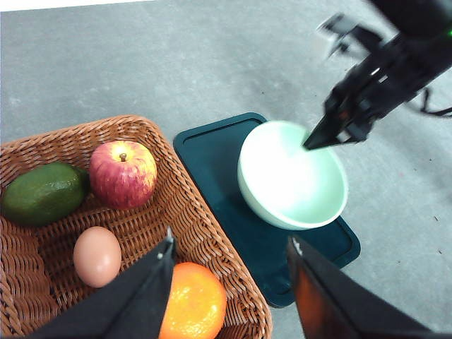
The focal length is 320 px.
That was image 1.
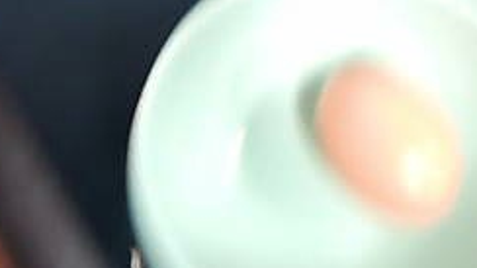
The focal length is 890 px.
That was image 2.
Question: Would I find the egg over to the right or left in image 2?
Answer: Right.

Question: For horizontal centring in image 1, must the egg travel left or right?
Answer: Right.

